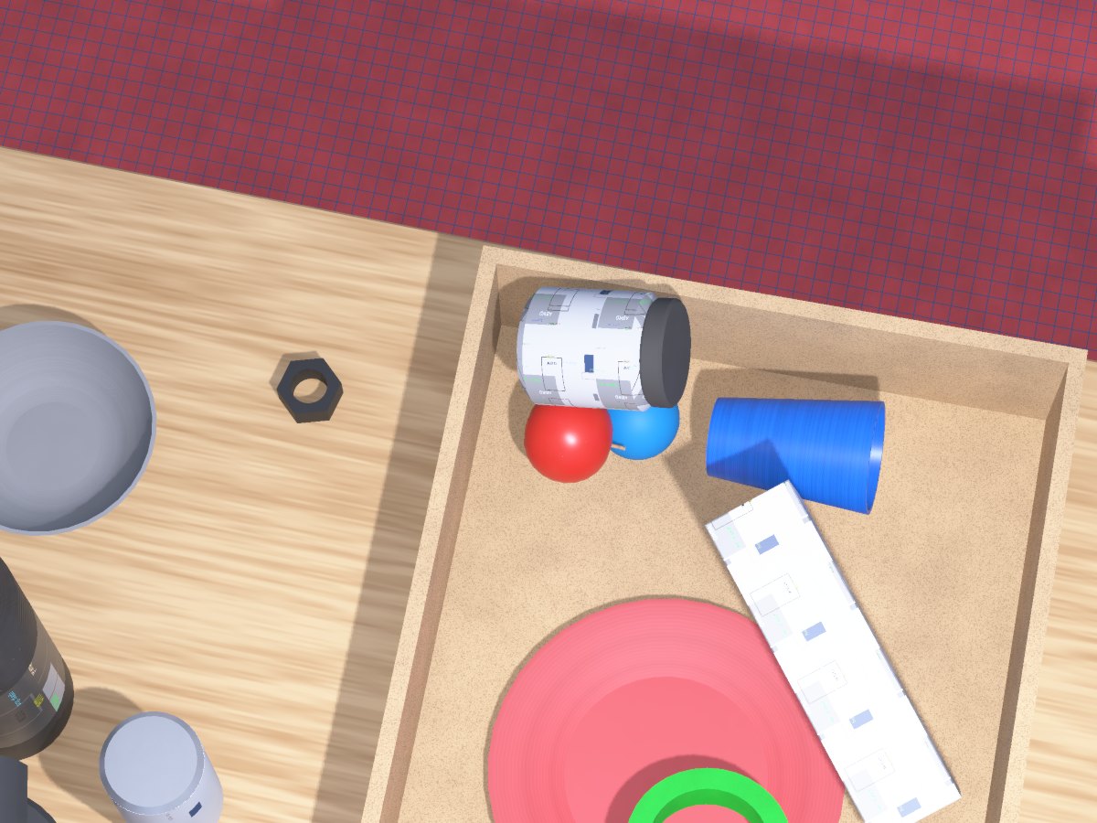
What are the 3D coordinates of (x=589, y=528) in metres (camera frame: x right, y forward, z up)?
(0.027, 2.259, -0.079)

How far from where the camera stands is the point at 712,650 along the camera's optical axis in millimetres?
2219

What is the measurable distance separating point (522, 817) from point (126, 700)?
27.8cm

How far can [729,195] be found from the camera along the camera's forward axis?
320.7cm

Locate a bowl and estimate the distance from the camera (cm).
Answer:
[69,427], 228.6 cm

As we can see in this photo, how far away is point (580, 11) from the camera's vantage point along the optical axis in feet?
10.733

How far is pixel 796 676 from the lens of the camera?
203.4 cm

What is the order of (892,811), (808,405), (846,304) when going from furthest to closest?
1. (846,304)
2. (808,405)
3. (892,811)

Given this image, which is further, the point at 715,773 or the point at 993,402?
the point at 993,402

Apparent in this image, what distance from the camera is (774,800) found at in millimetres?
2110

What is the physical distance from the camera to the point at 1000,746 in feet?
7.122

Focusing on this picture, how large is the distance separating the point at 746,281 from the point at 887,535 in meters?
0.948

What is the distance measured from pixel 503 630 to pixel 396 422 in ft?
0.542

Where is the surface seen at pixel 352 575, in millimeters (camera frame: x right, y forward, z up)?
(-132, 2253, -111)

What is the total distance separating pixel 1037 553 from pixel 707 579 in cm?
23.0

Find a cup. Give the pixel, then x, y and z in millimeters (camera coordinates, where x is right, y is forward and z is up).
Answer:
(800,447), at (163, 2163, -23)

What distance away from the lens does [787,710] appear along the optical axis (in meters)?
2.204

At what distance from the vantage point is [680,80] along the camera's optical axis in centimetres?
324.6

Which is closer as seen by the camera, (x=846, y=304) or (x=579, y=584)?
(x=579, y=584)
